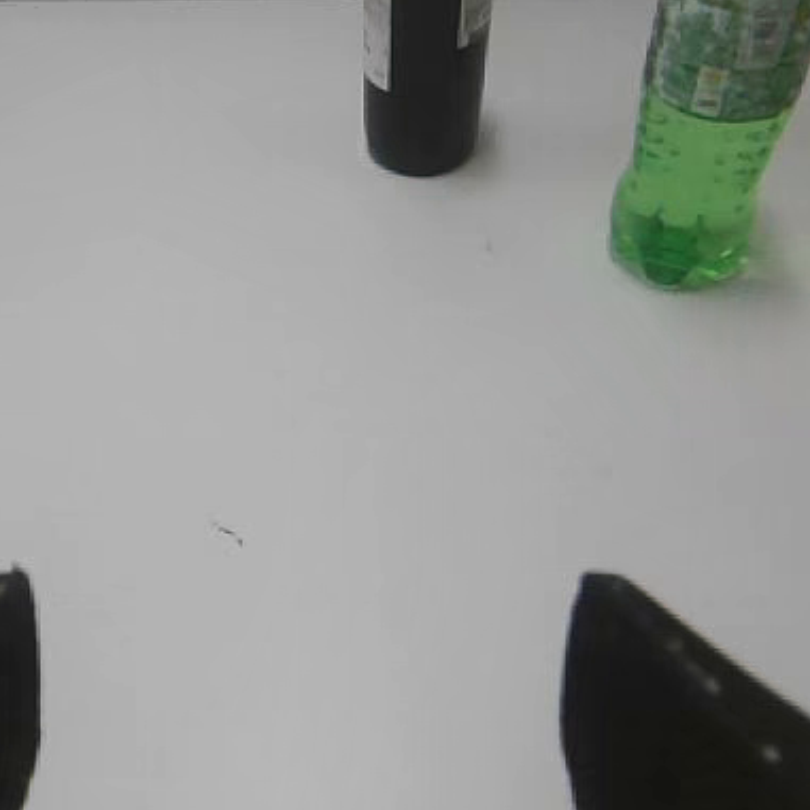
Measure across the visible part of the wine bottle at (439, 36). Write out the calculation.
Physical size: about 5.7 cm
Edge pixels: (364, 36), (487, 36)
Size in pixels = 487 - 364 = 123 px
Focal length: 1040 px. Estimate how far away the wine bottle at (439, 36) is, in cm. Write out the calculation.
Depth = focal length * physical size / size in pixels = 1040 * 5.7 / 123 = 48.2 cm
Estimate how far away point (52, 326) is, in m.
0.456
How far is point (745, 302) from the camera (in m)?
0.462
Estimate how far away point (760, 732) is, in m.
0.084
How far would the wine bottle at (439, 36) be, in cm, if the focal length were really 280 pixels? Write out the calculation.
Depth = focal length * physical size / size in pixels = 280 * 5.7 / 123 = 13.0 cm
